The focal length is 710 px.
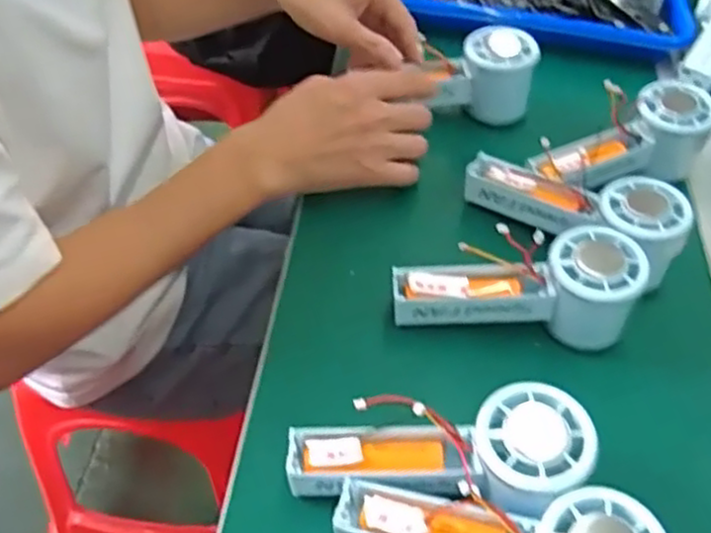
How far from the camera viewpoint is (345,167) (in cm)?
50.1

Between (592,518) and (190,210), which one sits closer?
(592,518)

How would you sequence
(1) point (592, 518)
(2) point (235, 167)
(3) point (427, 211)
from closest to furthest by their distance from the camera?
(1) point (592, 518), (2) point (235, 167), (3) point (427, 211)

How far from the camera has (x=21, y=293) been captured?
16.89 inches

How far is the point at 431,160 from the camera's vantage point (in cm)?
59.6

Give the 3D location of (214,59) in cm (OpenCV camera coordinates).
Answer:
(-20.6, -30.2, 105.3)

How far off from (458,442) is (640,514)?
0.09m

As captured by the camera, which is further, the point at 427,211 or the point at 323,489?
the point at 427,211

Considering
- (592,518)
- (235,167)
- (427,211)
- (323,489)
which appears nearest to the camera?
(592,518)

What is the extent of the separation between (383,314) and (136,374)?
29.7 centimetres

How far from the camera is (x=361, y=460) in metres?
0.36

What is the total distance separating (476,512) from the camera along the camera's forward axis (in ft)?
1.12

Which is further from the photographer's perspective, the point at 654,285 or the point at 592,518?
the point at 654,285

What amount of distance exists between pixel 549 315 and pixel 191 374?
38.0 centimetres

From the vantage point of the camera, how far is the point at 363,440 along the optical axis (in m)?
0.37

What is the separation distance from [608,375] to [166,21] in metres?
0.49

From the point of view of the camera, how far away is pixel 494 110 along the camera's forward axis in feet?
1.92

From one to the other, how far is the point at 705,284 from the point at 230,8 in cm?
43.2

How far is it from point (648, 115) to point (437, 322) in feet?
0.79

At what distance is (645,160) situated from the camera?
531 millimetres

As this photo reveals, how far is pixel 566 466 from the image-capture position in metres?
0.33

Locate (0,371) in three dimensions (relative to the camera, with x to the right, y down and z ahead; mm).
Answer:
(-224, 66, 460)

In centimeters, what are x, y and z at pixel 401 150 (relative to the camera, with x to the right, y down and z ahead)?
(3.3, -8.2, 50.8)
